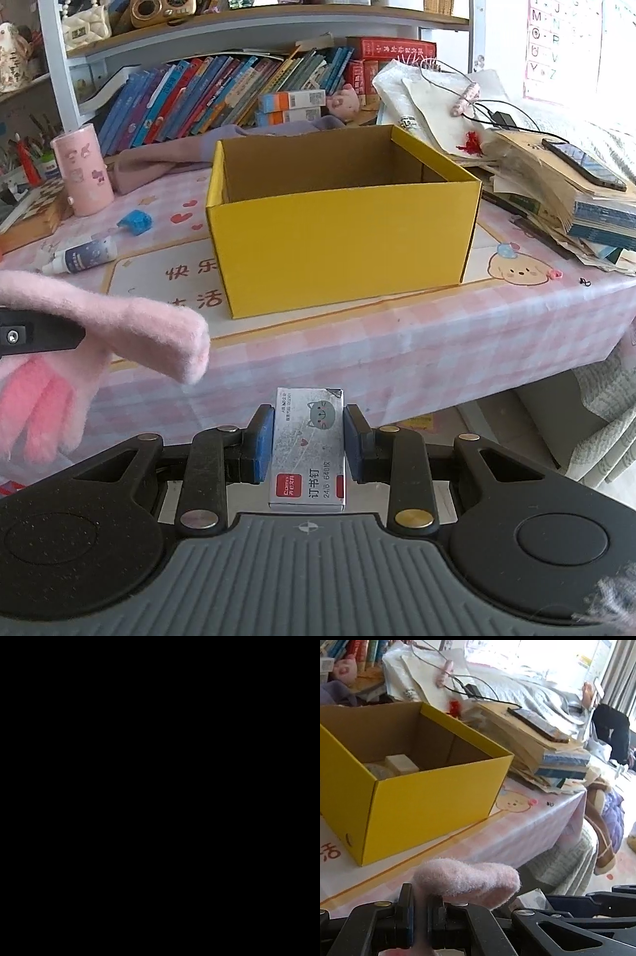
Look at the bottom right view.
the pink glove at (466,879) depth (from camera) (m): 0.12
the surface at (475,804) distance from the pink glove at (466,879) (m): 0.31
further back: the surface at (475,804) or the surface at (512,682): surface at (512,682)
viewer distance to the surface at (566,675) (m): 2.41
